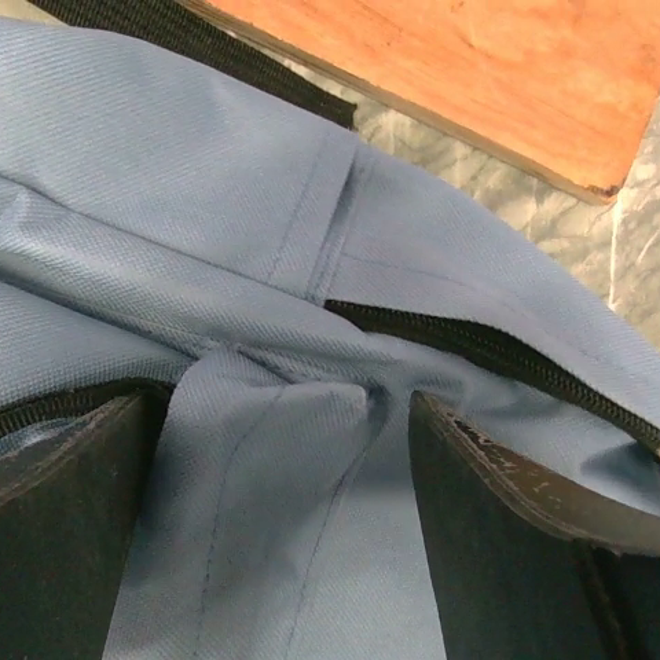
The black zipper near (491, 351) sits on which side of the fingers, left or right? Right.
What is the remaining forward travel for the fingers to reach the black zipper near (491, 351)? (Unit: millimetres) 12 mm.
